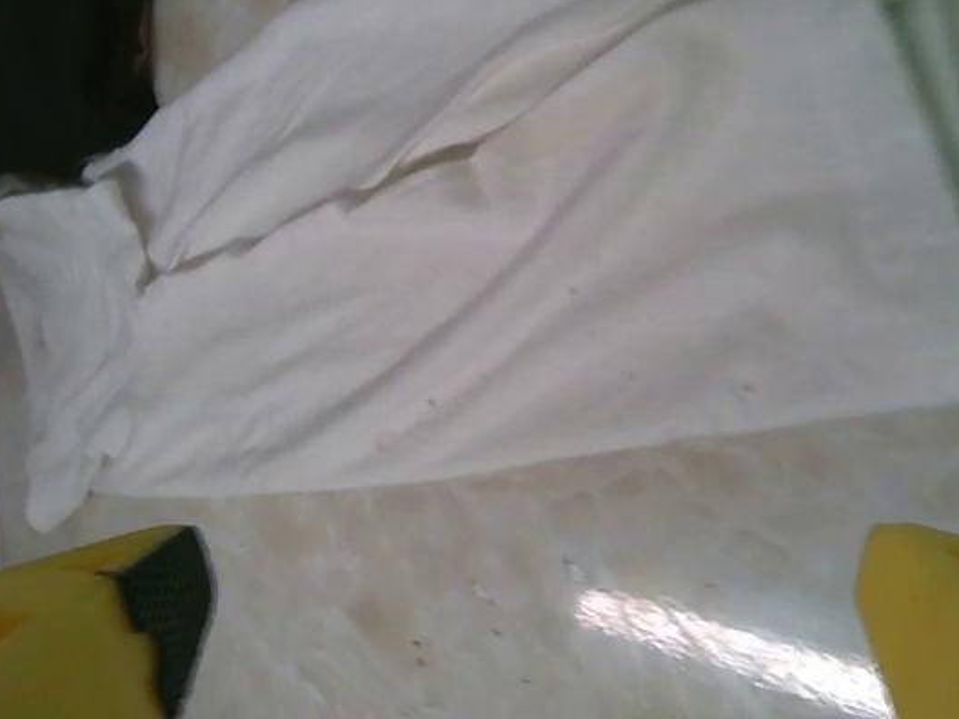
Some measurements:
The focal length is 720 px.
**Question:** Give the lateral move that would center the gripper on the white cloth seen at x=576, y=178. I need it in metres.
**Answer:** 0.016 m right to line up with the white cloth seen at x=576, y=178.

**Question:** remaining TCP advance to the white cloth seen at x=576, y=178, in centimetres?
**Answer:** 17.0 cm more.

